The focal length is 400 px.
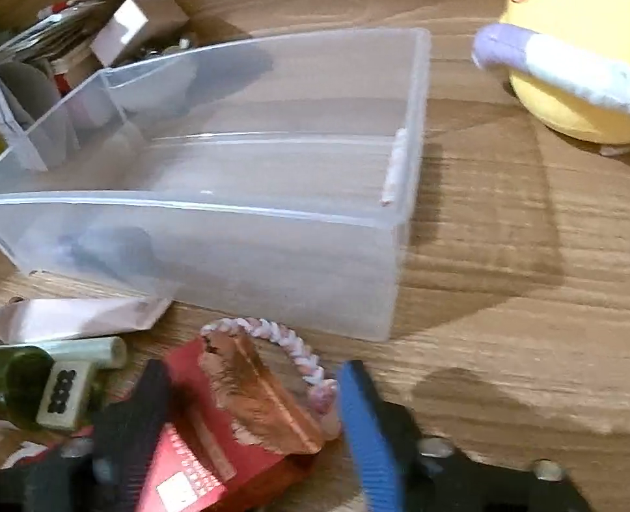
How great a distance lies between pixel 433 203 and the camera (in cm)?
21.0

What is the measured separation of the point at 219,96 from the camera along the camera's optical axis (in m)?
0.269

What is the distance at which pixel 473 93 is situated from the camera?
28.5 cm

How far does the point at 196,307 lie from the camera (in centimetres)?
19.0

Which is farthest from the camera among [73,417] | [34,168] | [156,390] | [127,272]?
[34,168]

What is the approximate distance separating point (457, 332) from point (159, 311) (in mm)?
137

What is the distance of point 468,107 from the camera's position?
0.272 metres

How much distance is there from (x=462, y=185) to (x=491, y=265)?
59 mm

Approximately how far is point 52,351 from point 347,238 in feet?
0.514

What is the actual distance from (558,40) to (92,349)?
0.900 feet

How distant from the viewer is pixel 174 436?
106 millimetres

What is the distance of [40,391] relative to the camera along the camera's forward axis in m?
0.145

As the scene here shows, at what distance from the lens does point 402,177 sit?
11.1 cm

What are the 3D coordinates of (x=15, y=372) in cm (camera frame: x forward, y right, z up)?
(13.3, -12.8, -5.0)

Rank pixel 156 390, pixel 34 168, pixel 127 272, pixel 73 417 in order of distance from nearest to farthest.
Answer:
pixel 156 390 < pixel 73 417 < pixel 127 272 < pixel 34 168

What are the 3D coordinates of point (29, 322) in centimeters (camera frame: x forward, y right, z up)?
(18.6, -16.2, -3.8)

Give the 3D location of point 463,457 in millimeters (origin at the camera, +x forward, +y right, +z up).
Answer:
(76, 34, -43)

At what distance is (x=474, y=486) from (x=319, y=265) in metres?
0.084

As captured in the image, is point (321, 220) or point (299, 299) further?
point (299, 299)

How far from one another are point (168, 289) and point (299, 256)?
0.089 meters

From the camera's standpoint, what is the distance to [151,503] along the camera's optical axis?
95 millimetres

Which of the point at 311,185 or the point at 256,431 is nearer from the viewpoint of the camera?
the point at 256,431

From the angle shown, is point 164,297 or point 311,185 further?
point 311,185
